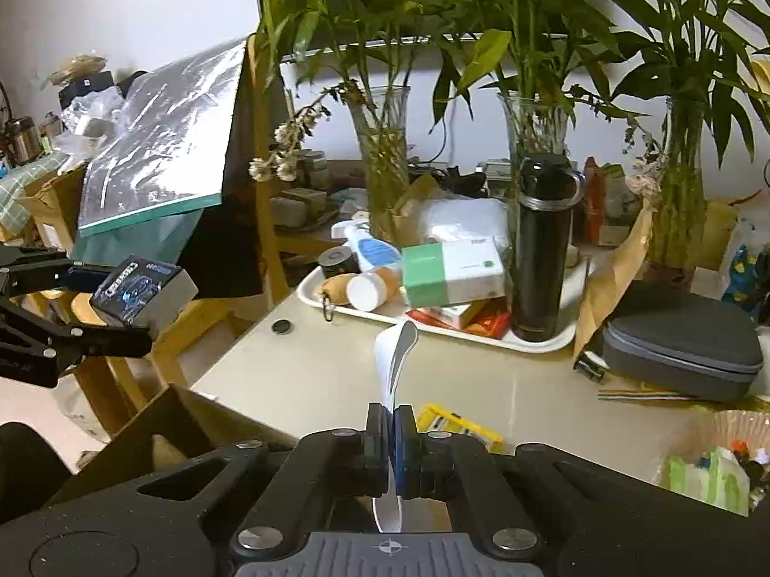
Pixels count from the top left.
Question: Suppose the thin white strip at pixel 392,352 is rotated so it points at the black flask at pixel 543,250. Does it then point right or left in the camera's view?
1: left
2: right
Answer: 2

Question: Which direction, left or right, must x grow across the image so that the black flask at pixel 543,250 gets a smaller x than the thin white strip at pixel 392,352?
1: right
2: left
Answer: 2

